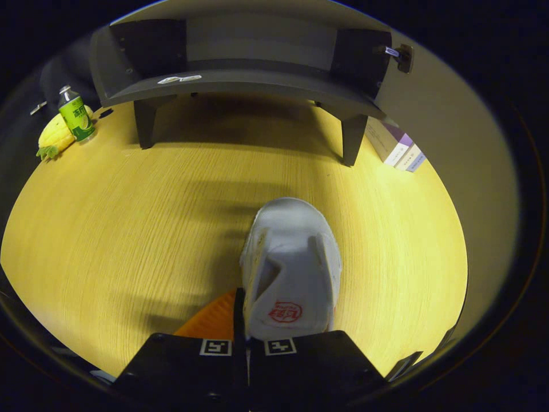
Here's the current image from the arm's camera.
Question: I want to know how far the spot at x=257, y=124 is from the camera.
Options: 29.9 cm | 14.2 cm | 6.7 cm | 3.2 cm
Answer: 29.9 cm

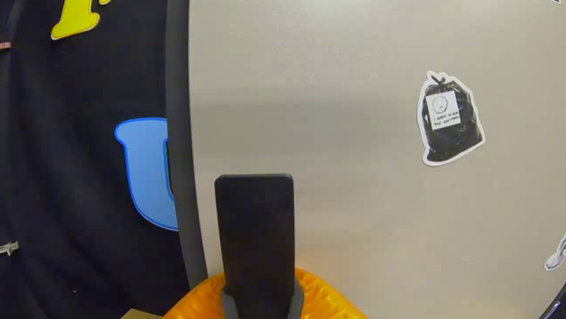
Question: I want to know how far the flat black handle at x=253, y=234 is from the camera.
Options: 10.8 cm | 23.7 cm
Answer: 10.8 cm

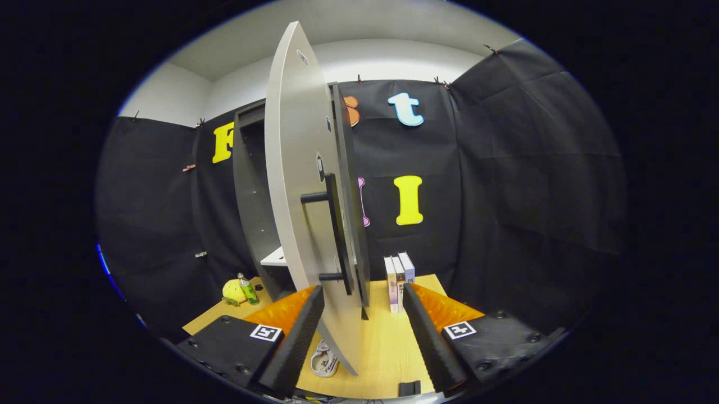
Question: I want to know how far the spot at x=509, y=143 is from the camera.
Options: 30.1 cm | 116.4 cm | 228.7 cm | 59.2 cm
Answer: 59.2 cm

